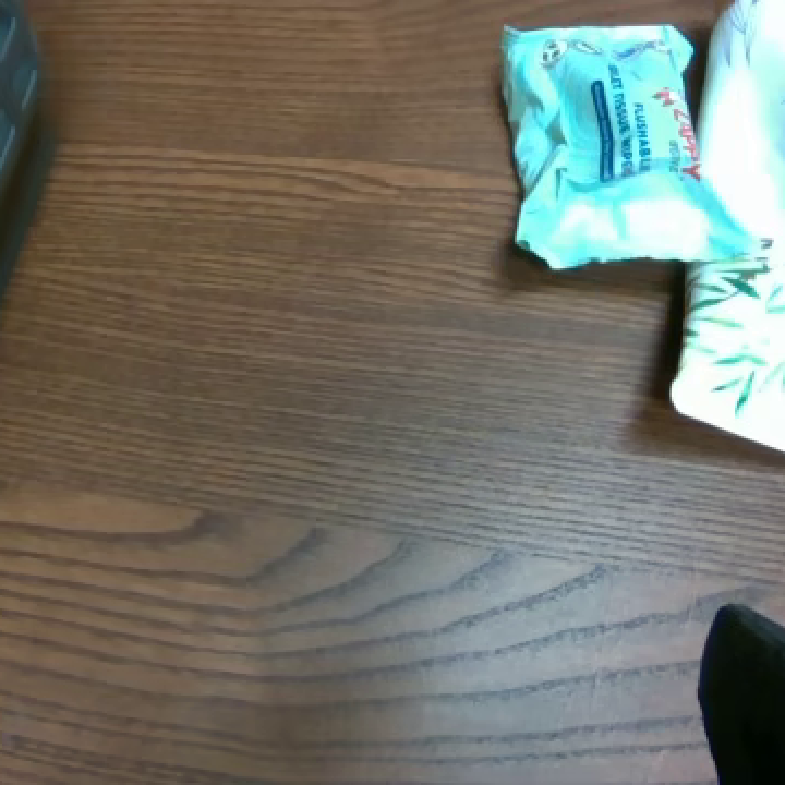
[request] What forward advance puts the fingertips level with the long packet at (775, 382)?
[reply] approx. 134 mm
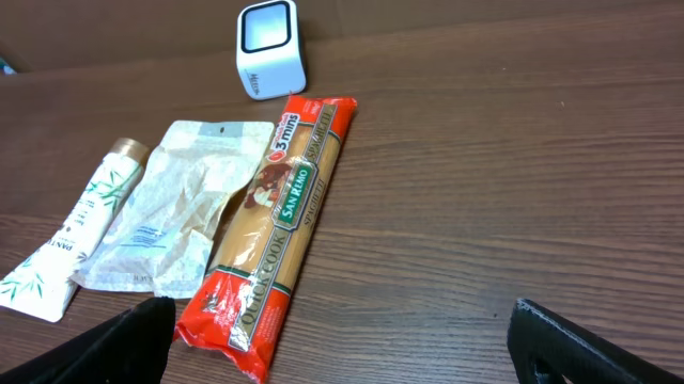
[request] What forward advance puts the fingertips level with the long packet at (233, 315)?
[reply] approx. 128 mm
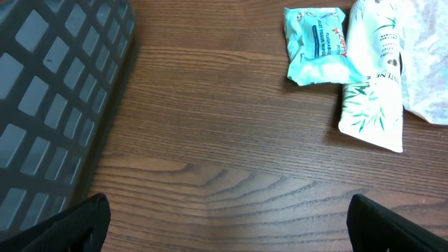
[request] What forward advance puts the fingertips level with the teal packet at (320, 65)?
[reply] approx. 183 mm
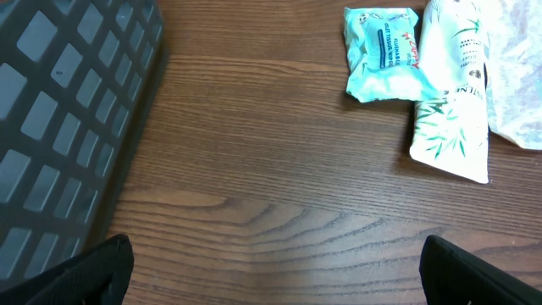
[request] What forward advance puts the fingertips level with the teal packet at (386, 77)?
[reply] approx. 184 mm
